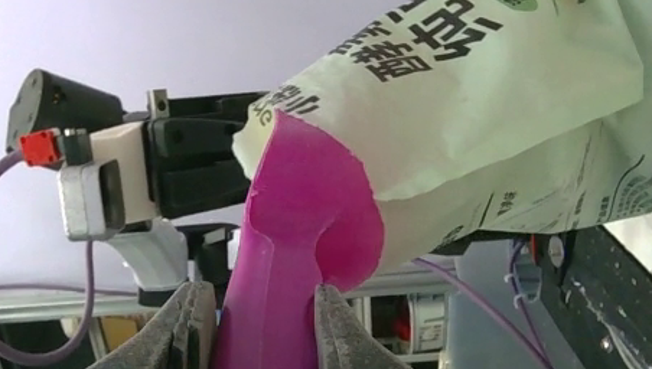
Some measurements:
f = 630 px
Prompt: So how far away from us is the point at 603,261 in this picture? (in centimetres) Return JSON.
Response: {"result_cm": 49.9}

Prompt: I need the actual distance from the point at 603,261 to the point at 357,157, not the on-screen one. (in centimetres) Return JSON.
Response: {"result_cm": 37.1}

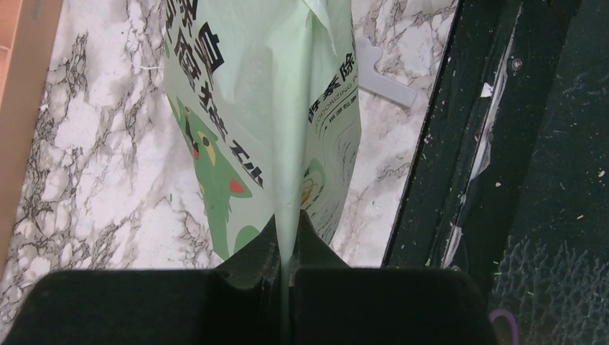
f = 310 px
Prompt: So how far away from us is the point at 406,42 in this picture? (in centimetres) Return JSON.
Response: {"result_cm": 34.1}

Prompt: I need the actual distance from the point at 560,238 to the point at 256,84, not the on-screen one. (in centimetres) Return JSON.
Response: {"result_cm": 40.6}

